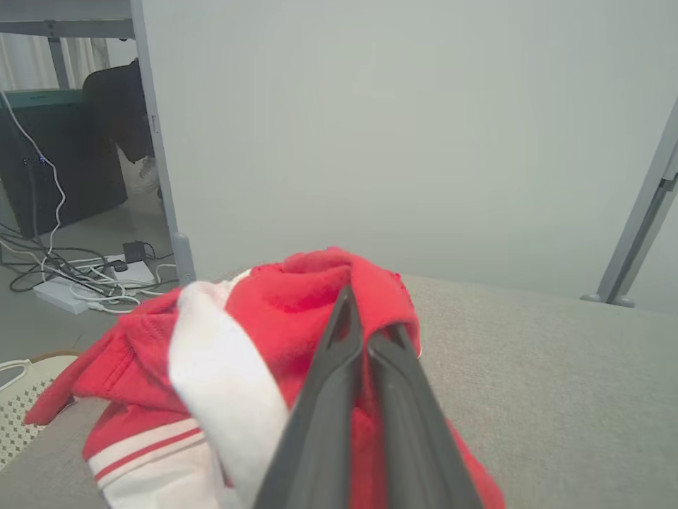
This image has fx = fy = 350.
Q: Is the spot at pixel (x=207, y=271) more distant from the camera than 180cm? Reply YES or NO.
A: NO
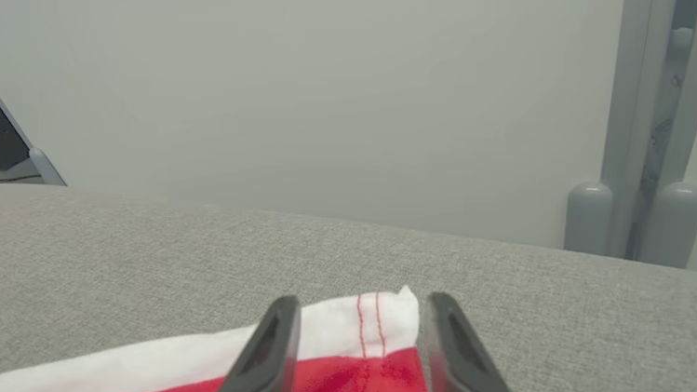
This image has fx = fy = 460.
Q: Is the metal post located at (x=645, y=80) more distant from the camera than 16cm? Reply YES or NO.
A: YES
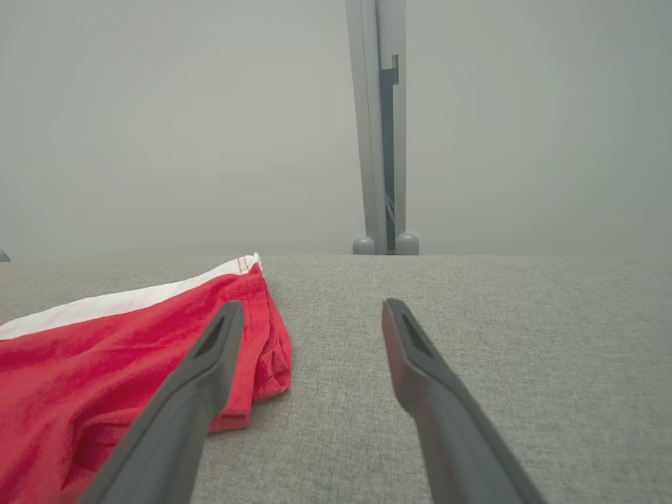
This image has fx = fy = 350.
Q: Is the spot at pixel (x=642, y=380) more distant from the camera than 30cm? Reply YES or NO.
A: NO
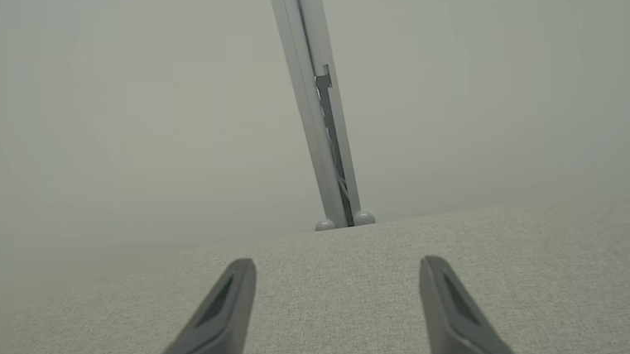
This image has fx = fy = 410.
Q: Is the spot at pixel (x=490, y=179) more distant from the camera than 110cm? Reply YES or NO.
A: NO
